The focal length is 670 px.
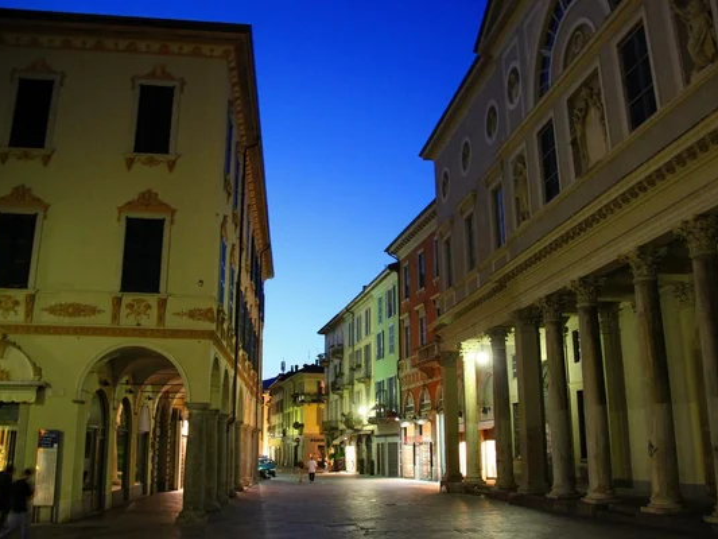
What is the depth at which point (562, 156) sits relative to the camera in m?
18.8

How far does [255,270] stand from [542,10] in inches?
748

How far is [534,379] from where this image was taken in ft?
68.9

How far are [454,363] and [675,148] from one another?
661 inches

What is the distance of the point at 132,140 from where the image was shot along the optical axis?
1862cm

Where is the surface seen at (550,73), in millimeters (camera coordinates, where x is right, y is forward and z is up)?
(5716, 20030, 5855)

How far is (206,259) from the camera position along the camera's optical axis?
17.9 m

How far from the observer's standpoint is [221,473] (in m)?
22.6

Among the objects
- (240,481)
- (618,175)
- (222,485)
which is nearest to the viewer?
(618,175)

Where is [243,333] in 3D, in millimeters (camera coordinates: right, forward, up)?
(-4726, 27601, -2613)

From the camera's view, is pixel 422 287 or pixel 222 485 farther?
pixel 422 287

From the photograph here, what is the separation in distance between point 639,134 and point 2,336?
16.0m

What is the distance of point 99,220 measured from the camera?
58.7ft

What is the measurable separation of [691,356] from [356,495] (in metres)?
14.5

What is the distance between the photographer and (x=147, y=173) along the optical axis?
60.5 ft

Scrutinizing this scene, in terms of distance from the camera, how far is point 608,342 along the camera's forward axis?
71.5 feet

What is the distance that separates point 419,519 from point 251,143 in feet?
49.1

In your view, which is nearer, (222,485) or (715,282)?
(715,282)

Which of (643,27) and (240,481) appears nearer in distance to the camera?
(643,27)

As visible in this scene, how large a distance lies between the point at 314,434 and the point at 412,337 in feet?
123

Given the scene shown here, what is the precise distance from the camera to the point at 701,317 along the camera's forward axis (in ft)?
42.6

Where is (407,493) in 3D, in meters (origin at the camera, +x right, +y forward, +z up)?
(1.98, 27.41, -9.13)

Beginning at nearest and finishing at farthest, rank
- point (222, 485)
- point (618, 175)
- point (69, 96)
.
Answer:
point (618, 175)
point (69, 96)
point (222, 485)
